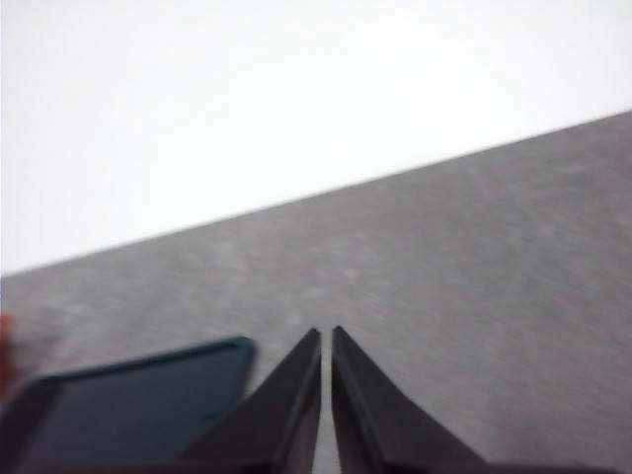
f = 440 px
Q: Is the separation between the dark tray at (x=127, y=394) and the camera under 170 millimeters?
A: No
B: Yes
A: A
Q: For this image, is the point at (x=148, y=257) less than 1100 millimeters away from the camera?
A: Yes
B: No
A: A
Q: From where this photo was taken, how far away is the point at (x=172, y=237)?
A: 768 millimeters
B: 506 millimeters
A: A
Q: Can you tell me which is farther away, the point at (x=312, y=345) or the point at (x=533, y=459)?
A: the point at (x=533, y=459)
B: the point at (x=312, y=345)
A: A
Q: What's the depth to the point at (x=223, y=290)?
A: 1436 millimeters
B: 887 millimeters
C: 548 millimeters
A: C
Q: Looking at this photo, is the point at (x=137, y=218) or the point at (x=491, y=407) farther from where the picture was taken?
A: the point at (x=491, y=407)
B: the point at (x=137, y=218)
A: B
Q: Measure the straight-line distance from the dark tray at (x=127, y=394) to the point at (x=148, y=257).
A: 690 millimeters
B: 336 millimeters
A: B
